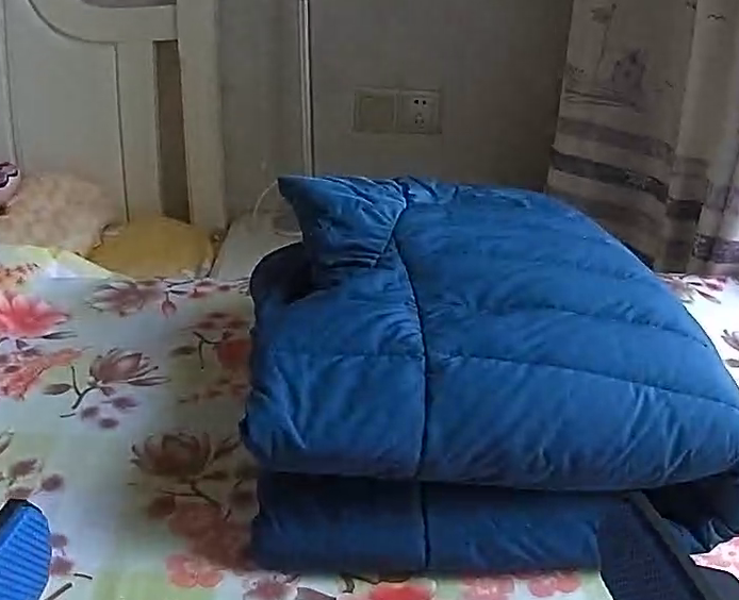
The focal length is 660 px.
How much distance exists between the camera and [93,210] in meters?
1.139

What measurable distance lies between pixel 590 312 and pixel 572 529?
4.56 inches

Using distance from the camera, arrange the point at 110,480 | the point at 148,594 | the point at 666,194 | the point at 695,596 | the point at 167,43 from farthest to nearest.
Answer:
the point at 167,43 > the point at 666,194 > the point at 110,480 > the point at 148,594 > the point at 695,596

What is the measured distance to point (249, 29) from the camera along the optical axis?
1157 mm

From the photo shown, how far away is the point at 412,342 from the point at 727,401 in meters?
0.161

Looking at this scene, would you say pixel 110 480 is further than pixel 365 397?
Yes

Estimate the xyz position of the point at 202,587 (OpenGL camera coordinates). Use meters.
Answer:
(-0.076, -0.133, -0.277)

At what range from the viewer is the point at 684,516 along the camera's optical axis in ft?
0.962

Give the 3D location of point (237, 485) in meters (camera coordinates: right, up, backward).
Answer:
(-0.071, -0.102, -0.346)

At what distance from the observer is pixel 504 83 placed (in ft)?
4.060

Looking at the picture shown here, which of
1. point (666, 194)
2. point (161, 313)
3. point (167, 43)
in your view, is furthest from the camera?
point (167, 43)

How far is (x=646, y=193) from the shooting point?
967mm

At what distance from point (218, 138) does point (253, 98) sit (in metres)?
0.103

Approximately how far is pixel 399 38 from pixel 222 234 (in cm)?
50.7

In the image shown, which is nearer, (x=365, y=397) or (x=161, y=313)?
(x=365, y=397)

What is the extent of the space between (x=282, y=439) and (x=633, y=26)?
92.9cm

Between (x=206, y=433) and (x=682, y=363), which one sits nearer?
(x=682, y=363)

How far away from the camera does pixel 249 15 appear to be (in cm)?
114.6

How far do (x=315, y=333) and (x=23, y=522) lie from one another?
229 millimetres

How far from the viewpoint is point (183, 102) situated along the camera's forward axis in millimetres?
1179

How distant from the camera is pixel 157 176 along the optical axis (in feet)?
4.050

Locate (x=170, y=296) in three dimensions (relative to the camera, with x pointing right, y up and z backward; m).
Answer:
(-0.177, 0.004, -0.570)

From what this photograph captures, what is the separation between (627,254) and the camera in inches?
16.39
